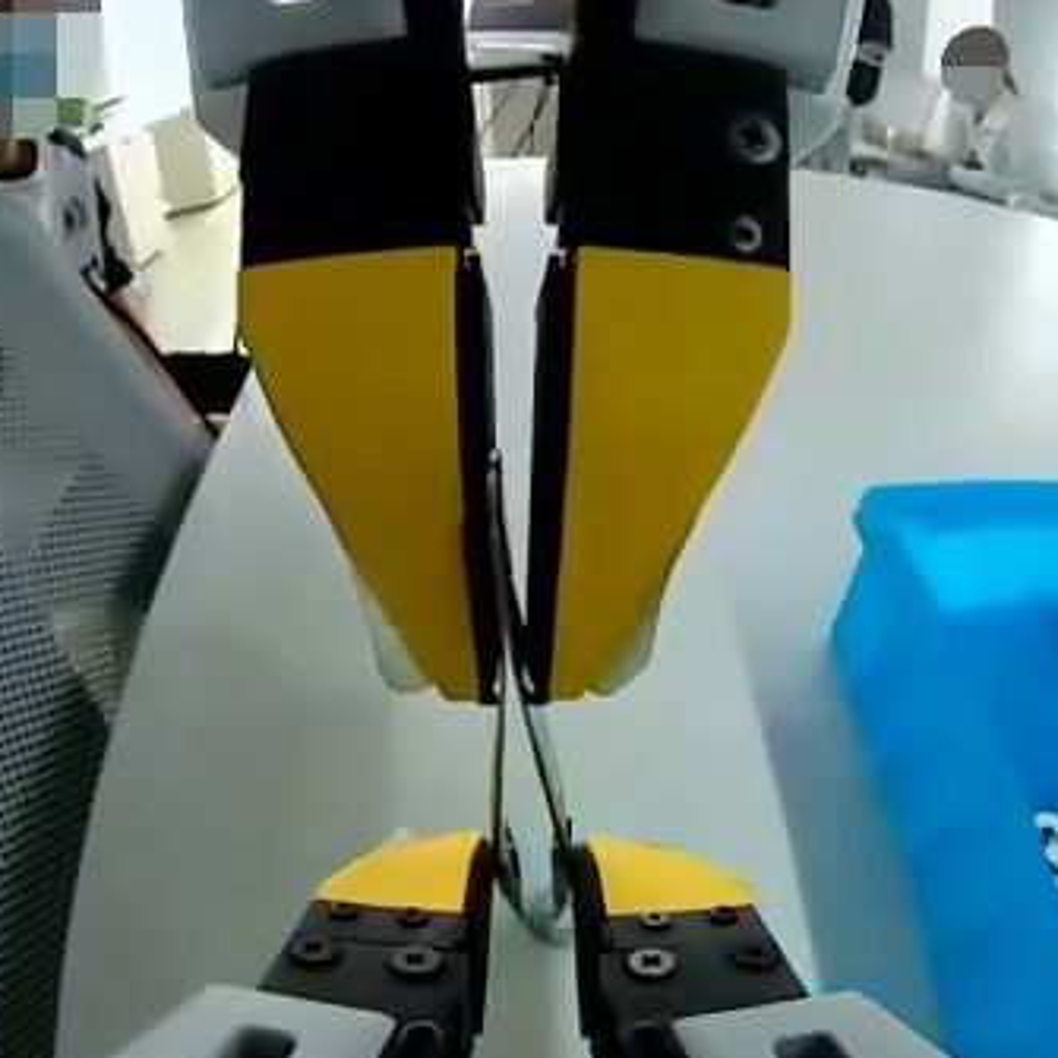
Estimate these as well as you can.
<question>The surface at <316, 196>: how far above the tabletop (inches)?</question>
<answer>5.7 in</answer>
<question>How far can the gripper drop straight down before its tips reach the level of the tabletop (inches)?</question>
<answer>1.0 in</answer>
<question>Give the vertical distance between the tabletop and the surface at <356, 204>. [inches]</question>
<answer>5.6 in</answer>
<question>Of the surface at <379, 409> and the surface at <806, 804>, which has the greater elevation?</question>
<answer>the surface at <379, 409></answer>
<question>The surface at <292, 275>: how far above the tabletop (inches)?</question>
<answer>5.4 in</answer>
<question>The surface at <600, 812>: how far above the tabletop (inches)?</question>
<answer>0.0 in</answer>
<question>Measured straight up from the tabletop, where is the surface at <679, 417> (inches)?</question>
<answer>4.9 in</answer>
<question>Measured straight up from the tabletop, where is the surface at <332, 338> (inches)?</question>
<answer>5.2 in</answer>
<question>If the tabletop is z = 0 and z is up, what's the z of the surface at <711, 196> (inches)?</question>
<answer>5.6 in</answer>
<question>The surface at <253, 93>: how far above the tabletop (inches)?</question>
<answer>6.1 in</answer>
